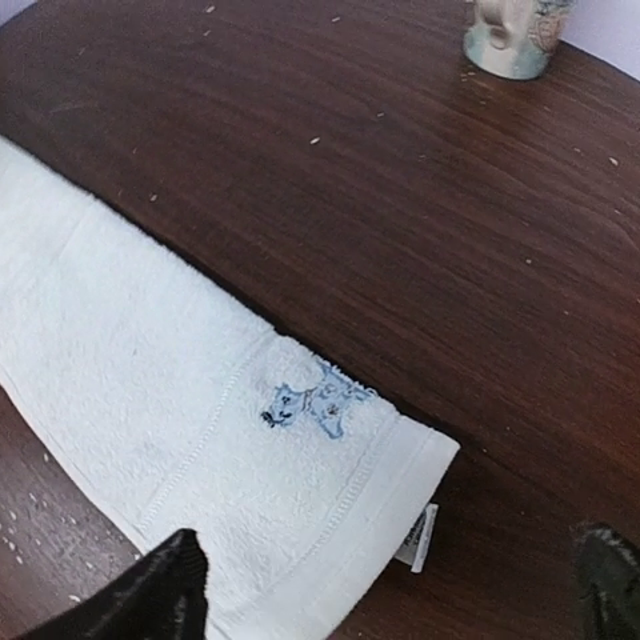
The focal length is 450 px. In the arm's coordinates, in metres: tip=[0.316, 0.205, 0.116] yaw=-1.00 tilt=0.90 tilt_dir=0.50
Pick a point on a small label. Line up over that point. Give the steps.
Small label: pixel (412, 552)
Spot straight below the gripper: (374, 548)
Offset right in the image ≈ 0.016 m
Offset up in the image ≈ -0.002 m
Image right, in the arm's axes = (cos(yaw), sin(yaw)) = (cos(-1.00), sin(-1.00)) = (0.540, -0.841)
Image up, in the arm's axes = (-sin(yaw), cos(yaw)) = (0.841, 0.540)
Move = offset right × image right + offset up × image up = 0.016 × (0.540, -0.841) + (-0.002) × (0.841, 0.540) = (0.007, -0.015) m
Goal = tip + move = (0.316, 0.205) + (0.007, -0.015) = (0.323, 0.190) m
Distance to move = √(0.007² + (-0.015)²) = 0.017 m
Lined up to begin with (within 0.02 m)? 0.017 < 0.02, so yes
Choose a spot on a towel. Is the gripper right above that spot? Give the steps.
Towel: pixel (187, 416)
Spot straight below the gripper: (374, 548)
Offset right in the image ≈ -0.089 m
Offset up in the image ≈ 0.057 m
Image right, in the arm's axes = (cos(yaw), sin(yaw)) = (cos(-1.00), sin(-1.00)) = (0.540, -0.841)
Image up, in the arm's axes = (-sin(yaw), cos(yaw)) = (0.841, 0.540)
Move = offset right × image right + offset up × image up = -0.089 × (0.540, -0.841) + 0.057 × (0.841, 0.540) = (0.000, 0.106) m
Goal = tip + move = (0.316, 0.205) + (0.000, 0.106) = (0.316, 0.311) m
Distance to move = √(0.000² + 0.106²) = 0.106 m
Lined up (within 0.02 m)? 0.106 ≥ 0.02, so no
